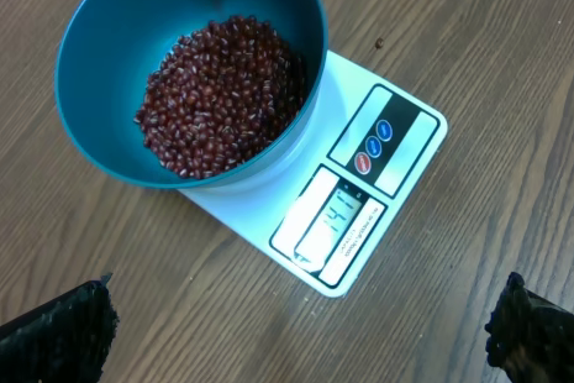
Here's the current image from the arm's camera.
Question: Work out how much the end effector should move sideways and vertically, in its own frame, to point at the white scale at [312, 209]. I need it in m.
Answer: Move the gripper 0.002m right and 0.079m down.

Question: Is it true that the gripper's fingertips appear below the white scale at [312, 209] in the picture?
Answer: Yes.

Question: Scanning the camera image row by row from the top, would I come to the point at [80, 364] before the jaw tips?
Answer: No.

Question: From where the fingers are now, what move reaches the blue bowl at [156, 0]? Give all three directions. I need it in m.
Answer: Shift 0.109m left, 0.051m up and 0.234m forward.

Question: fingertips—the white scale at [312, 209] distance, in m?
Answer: That's about 0.183m.

